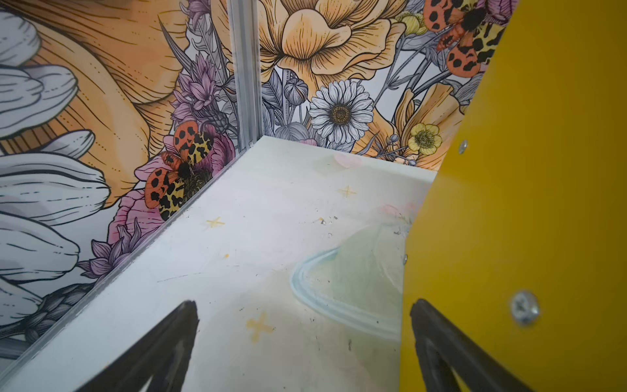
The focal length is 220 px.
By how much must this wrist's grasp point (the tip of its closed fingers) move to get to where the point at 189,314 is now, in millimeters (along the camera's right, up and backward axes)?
(-46, 4, 6)

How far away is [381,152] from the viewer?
464 millimetres

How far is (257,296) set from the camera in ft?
0.697

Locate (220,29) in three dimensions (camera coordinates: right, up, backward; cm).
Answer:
(-13.8, 24.3, -35.9)

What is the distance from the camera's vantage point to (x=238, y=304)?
0.205 meters

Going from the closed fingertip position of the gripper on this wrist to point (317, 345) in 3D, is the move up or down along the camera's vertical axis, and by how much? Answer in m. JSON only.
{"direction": "down", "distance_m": 0.072}

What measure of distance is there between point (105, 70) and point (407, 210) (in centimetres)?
38.9

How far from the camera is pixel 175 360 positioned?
0.267 feet

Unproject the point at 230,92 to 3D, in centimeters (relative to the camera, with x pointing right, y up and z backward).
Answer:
(-14.3, 17.2, -42.0)

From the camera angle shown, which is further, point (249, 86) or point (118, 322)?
point (249, 86)

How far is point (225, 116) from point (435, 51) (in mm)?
377

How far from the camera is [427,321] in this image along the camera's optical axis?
0.089m

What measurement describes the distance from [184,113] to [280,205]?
0.622ft

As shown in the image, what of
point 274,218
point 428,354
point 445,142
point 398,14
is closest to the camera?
point 428,354

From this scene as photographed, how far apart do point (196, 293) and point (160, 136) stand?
20.1 centimetres

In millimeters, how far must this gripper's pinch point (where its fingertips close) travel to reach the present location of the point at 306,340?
115

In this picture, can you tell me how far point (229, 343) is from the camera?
18.1cm

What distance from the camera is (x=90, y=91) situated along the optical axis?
0.687ft

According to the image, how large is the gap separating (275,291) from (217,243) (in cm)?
8.9

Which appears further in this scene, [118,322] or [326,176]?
[326,176]

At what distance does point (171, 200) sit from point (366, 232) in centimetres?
29.0

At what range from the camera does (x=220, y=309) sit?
0.657 ft

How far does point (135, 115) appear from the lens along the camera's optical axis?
255 mm

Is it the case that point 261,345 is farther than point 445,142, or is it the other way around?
point 445,142

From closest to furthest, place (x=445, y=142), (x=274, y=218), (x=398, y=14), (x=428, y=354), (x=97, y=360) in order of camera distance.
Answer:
(x=428, y=354), (x=97, y=360), (x=274, y=218), (x=398, y=14), (x=445, y=142)

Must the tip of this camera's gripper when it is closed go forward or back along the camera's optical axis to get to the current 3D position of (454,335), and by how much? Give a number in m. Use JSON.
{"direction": "back", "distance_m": 0.019}

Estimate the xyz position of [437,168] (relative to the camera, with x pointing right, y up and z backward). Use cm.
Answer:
(26.6, 3.9, -44.5)
